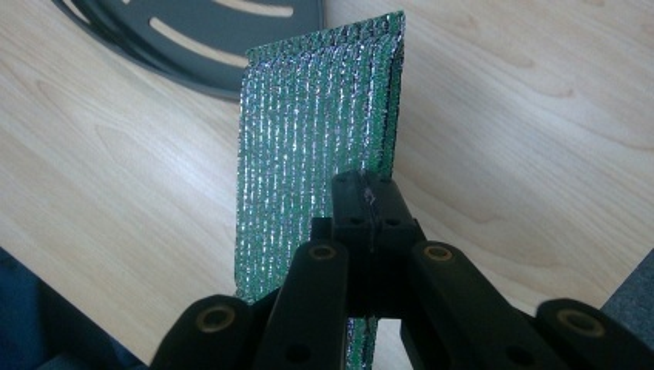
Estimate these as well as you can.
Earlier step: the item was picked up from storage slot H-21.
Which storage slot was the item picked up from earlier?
Slot H-21

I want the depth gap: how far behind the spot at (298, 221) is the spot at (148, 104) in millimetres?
101 millimetres

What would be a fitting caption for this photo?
Black gripper over a shiny green striped item

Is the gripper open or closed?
The gripper looks closed, with its fingertips brought together.

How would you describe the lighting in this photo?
The lighting is fairly dim and cool, with the gripper looking almost black.

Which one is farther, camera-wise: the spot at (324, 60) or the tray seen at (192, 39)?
The tray seen at (192, 39)

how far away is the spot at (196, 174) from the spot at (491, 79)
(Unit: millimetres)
223 millimetres

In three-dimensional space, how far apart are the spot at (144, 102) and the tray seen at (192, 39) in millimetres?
60 millimetres

